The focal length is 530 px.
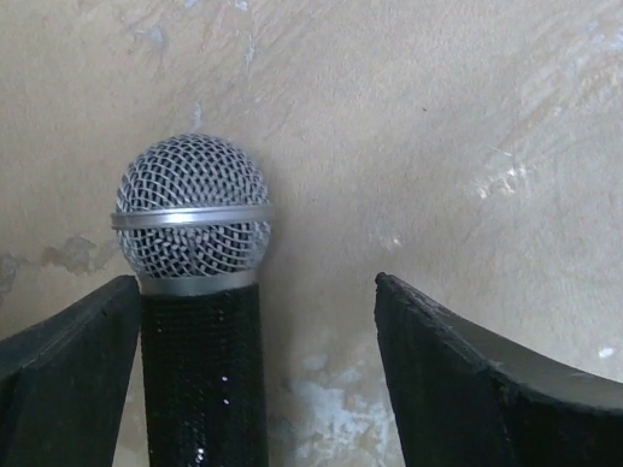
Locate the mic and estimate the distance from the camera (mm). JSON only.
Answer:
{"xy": [194, 265], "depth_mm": 151}

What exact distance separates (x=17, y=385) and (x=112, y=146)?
14.1cm

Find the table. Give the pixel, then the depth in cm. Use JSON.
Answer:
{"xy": [462, 108], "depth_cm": 17.4}

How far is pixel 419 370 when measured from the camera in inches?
4.34

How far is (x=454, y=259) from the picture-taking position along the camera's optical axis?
0.18 meters

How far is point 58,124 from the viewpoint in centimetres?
20.5

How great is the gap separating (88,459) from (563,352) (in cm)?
14.1

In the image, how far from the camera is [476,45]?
173mm

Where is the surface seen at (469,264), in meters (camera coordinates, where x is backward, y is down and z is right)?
(-0.176, 0.010, 0.051)

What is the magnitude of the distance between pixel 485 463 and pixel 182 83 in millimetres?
163

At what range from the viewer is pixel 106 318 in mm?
117

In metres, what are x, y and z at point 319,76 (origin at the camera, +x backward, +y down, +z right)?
(-0.183, -0.055, 0.003)

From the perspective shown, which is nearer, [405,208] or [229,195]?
[229,195]

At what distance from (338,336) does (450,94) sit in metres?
0.09

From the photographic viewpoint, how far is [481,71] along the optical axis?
17.3cm

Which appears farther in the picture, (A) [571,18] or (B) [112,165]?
(B) [112,165]

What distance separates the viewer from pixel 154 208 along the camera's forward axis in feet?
0.49

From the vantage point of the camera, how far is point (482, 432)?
0.08 m

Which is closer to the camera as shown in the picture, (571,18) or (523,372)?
(523,372)
